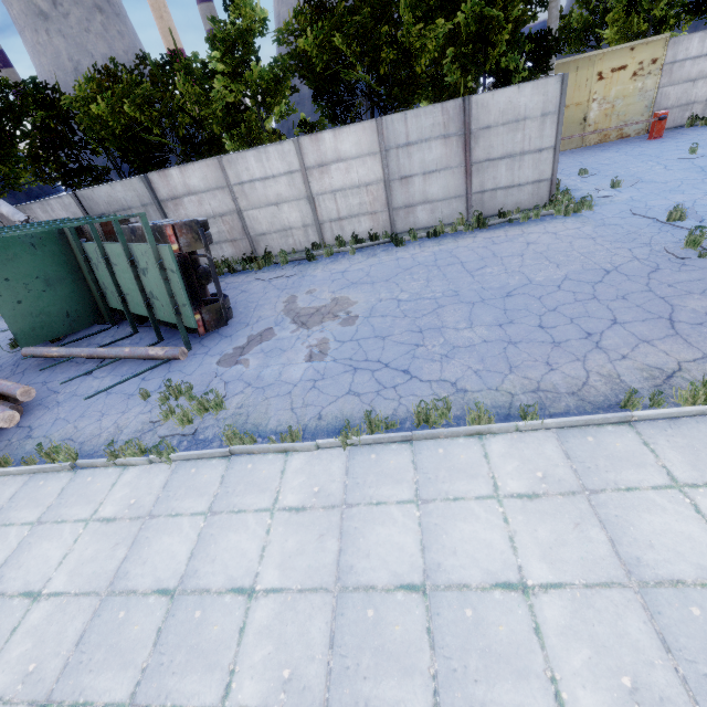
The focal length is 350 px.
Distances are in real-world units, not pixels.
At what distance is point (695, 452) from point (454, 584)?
346cm

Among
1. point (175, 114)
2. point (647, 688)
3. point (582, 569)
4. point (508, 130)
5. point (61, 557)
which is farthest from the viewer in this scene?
point (175, 114)

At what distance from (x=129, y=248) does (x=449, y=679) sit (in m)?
10.2

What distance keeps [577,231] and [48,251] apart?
15639 millimetres

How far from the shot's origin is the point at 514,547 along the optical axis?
12.9 feet

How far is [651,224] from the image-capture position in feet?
31.8

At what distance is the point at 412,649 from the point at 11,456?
8.35 m

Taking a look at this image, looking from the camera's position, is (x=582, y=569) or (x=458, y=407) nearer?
(x=582, y=569)

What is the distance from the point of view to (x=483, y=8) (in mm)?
11367

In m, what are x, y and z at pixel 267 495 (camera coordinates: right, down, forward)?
(-1.24, 2.06, 5.14)

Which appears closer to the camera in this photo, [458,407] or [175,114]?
[458,407]

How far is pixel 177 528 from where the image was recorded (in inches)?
197

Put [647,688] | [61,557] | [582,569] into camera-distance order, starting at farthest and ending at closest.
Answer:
1. [61,557]
2. [582,569]
3. [647,688]

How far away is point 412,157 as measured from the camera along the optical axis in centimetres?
1195

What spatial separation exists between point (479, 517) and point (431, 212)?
1119cm

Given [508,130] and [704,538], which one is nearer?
[704,538]

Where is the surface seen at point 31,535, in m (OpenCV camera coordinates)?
(-4.94, 2.79, 5.43)

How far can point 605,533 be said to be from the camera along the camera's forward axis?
3871mm

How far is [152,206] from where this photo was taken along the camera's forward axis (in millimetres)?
13133

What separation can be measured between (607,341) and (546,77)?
353 inches

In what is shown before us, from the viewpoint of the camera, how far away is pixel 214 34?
39.4 ft

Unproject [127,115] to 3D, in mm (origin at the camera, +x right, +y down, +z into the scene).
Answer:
(-8458, -8913, 13234)

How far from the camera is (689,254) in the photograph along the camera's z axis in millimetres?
8023
